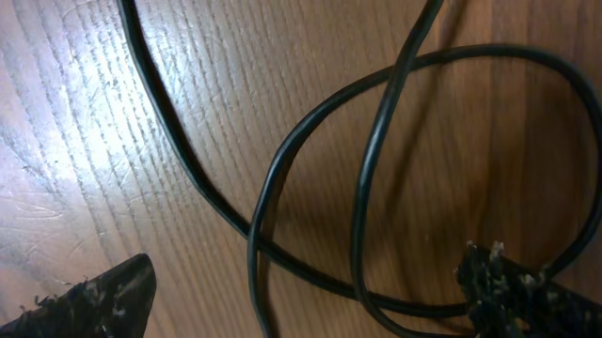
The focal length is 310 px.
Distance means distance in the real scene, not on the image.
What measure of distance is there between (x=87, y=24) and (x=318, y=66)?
96 millimetres

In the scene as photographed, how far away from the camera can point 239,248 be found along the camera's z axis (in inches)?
5.84

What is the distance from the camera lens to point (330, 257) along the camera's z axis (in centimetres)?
15.0

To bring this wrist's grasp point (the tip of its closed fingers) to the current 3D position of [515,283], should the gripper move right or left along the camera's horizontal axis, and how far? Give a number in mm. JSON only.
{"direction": "right", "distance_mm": 51}

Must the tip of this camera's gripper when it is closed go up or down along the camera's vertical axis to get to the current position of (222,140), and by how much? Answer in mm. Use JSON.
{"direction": "up", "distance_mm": 47}

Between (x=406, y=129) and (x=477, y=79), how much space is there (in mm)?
35

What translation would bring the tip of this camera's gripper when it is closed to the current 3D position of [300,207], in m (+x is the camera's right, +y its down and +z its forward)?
(0.001, -0.016, 0.048)

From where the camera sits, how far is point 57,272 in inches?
6.03

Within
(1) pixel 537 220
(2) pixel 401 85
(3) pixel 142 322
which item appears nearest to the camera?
(3) pixel 142 322

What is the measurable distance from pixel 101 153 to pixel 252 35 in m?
0.086

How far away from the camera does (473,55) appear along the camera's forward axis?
0.124m

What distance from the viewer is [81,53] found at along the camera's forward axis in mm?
126

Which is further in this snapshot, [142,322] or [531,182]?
[531,182]

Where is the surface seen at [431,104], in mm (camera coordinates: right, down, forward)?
(57, -27, 130)

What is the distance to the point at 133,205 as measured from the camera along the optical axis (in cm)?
14.3

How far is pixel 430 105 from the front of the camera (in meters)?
0.130

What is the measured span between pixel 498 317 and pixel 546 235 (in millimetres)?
90

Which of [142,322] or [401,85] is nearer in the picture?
[142,322]

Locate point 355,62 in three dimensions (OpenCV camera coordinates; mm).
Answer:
(24, -44, 126)

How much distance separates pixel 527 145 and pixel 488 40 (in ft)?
0.161

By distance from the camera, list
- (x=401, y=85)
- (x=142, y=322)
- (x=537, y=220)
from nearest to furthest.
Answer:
1. (x=142, y=322)
2. (x=401, y=85)
3. (x=537, y=220)

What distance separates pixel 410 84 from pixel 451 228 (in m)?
0.071

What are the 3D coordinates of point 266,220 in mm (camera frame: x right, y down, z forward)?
(-15, 25, 144)

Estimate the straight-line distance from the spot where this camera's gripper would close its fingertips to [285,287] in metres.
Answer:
0.065

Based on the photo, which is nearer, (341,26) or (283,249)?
(341,26)

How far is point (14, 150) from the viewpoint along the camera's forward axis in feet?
0.451

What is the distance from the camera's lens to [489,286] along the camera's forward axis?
3.12 inches
